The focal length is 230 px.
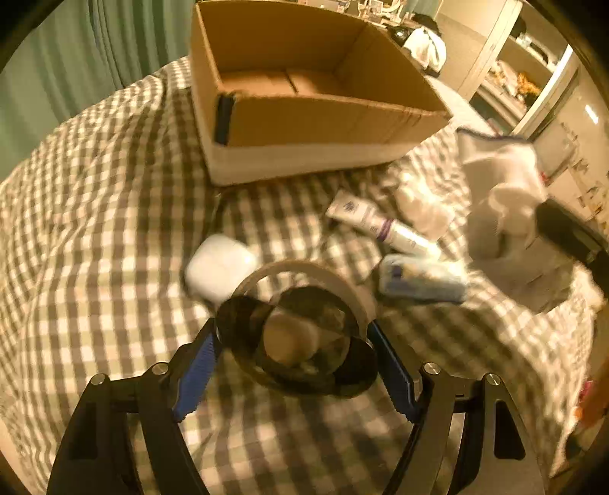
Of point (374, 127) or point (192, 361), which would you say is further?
point (374, 127)

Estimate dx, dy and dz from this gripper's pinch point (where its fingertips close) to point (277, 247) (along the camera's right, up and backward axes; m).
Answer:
(-0.018, 0.041, -0.049)

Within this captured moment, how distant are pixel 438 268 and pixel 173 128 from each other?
0.846 feet

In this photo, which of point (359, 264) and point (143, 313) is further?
point (359, 264)

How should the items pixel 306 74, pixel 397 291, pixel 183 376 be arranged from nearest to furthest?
pixel 183 376
pixel 397 291
pixel 306 74

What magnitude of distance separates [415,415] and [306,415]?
76 millimetres

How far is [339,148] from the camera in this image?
15.5 centimetres

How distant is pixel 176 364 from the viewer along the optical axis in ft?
0.238

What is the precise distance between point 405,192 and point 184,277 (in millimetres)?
194

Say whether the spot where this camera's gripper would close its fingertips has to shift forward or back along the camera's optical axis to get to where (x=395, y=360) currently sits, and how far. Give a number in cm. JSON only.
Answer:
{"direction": "back", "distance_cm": 5.2}

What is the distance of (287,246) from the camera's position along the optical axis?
18.2 centimetres

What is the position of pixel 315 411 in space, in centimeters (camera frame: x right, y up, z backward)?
(0.8, -9.0, -11.5)

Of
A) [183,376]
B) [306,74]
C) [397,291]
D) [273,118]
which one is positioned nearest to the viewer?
[183,376]

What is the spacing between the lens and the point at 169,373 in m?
0.068

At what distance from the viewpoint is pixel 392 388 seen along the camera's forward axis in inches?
3.05

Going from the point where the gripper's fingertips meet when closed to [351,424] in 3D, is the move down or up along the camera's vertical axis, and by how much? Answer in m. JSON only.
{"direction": "down", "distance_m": 0.060}

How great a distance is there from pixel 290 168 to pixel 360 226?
74mm

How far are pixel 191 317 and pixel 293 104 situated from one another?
5.56 inches

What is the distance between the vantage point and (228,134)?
0.340 feet

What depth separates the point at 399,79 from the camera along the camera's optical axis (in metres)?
0.187

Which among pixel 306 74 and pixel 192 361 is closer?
pixel 192 361

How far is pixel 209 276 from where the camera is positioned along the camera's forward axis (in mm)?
143

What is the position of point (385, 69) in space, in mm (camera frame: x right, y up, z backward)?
(97, 216, -195)

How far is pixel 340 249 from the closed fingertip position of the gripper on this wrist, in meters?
0.078

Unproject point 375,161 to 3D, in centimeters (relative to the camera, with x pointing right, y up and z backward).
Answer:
(7.1, 9.0, -20.3)

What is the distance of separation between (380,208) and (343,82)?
18.6cm

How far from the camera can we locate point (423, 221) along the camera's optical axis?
19.1 cm
